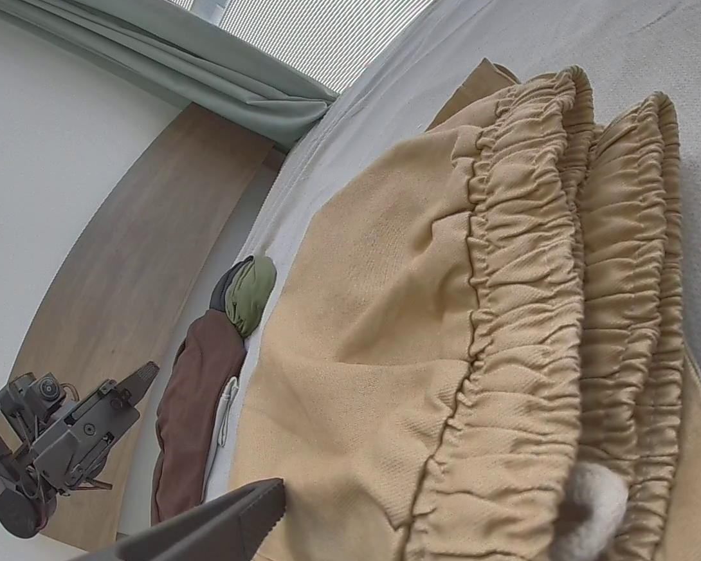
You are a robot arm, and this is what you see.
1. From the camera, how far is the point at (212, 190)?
118.6 centimeters
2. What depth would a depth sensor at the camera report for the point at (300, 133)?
127.2 centimeters
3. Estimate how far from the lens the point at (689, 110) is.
6.6 centimeters
